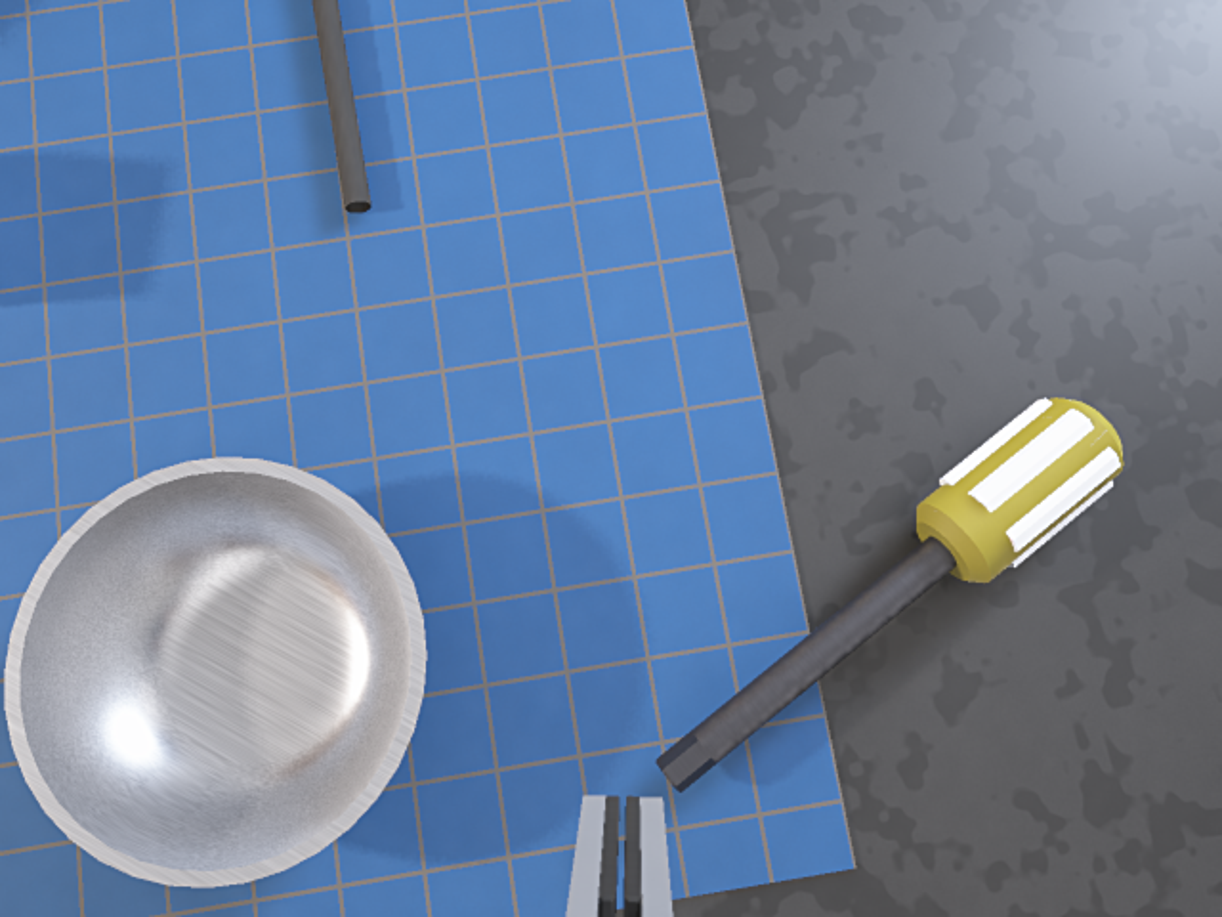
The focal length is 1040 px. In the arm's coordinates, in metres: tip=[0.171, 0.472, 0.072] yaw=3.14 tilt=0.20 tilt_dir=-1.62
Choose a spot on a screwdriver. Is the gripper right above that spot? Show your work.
Screwdriver: at (957, 539)
Where the gripper would land: (619, 771)
Offset right in the picture ≈ 0.070 m
Offset up in the picture ≈ 0.051 m
Picture right, in the arm's axes = (cos(yaw), sin(yaw)) = (cos(3.14), sin(3.14)) = (-1.000, 0.002)
Picture up, in the arm's axes = (-sin(yaw), cos(yaw)) = (-0.002, -1.000)
Move = offset right × picture right + offset up × picture up = 0.070 × (-1.000, 0.002) + 0.051 × (-0.002, -1.000) = (-0.070, -0.051) m
New position = tip + move = (0.171, 0.472) + (-0.070, -0.051) = (0.101, 0.421) m
Length of the move = √((-0.070)² + (-0.051)²) = 0.087 m
Lined up (within 0.02 m)? 0.087 ≥ 0.02, so no
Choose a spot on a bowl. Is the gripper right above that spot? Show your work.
Bowl: at (214, 671)
Where the gripper would land: (619, 771)
Offset right in the picture ≈ -0.091 m
Offset up in the picture ≈ 0.020 m
Picture right, in the arm's axes = (cos(yaw), sin(yaw)) = (cos(3.14), sin(3.14)) = (-1.000, 0.002)
Picture up, in the arm's axes = (-sin(yaw), cos(yaw)) = (-0.002, -1.000)
Move = offset right × picture right + offset up × picture up = -0.091 × (-1.000, 0.002) + 0.020 × (-0.002, -1.000) = (0.091, -0.020) m
New position = tip + move = (0.171, 0.472) + (0.091, -0.020) = (0.262, 0.452) m
Length of the move = √(0.091² + (-0.020)²) = 0.093 m
Lined up (within 0.02 m)? 0.093 ≥ 0.02, so no
